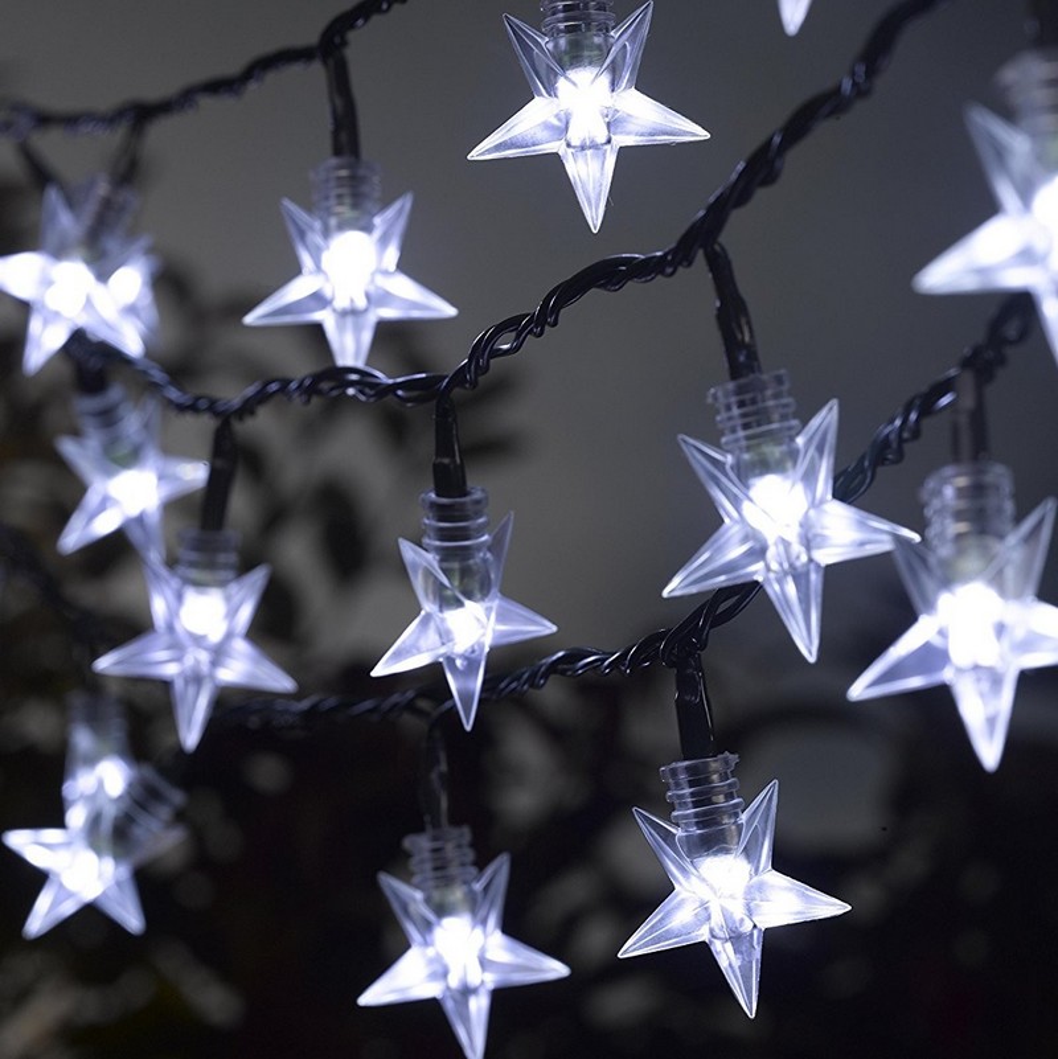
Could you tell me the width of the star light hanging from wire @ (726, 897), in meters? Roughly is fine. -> About 0.04 meters, judging by the image.
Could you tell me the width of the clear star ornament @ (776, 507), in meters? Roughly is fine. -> About 0.04 meters, judging by the image.
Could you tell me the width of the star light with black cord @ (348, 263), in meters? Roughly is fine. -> About 0.04 meters, judging by the image.
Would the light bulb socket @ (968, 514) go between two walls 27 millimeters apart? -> yes
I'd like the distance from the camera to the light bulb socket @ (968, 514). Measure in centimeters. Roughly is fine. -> Its depth is about 35 centimeters.
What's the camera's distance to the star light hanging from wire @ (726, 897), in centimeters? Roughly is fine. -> About 39 centimeters.
